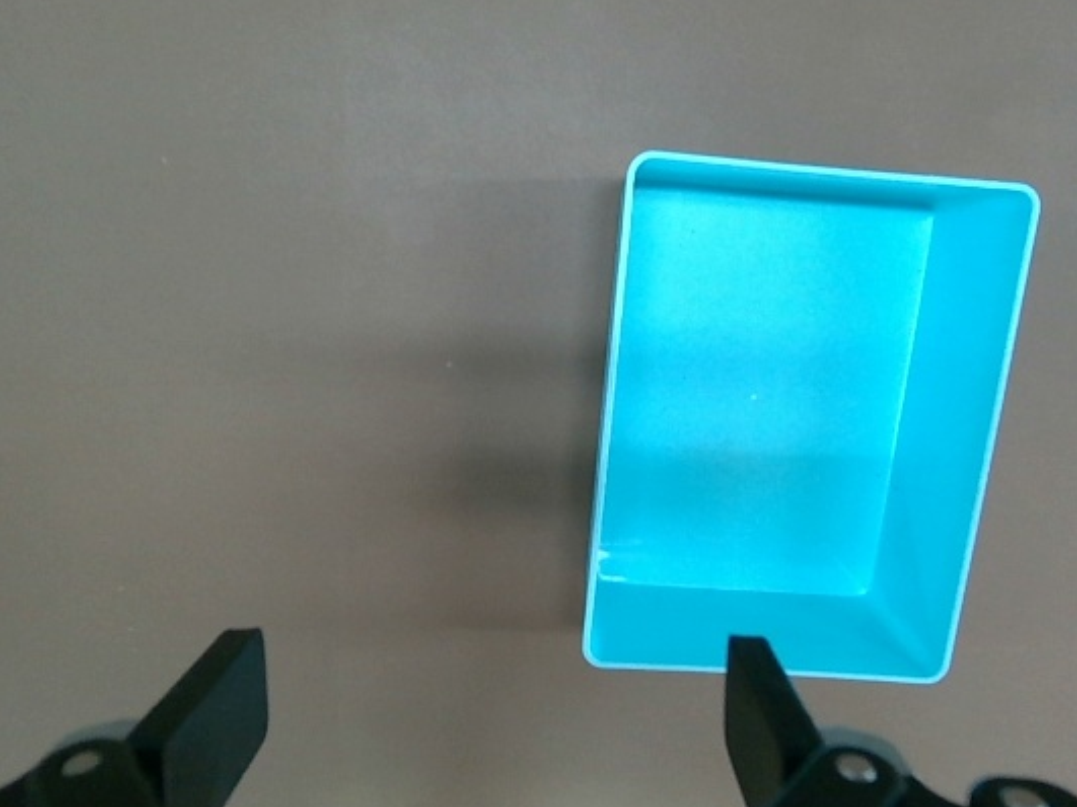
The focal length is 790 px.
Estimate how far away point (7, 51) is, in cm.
51.4
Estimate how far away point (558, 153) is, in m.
0.535
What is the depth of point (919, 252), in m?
0.551
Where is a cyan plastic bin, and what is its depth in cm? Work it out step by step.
Pixel: (818, 317)
Edge pixels: (606, 405), (993, 442)
Apparent span = √((993 − 606)² + (442 − 405)²) = 389 px
True span ≈ 24.9 cm
Depth = focal length × true span / apparent span = 790 × 24.9 / 389 = 50.6 cm
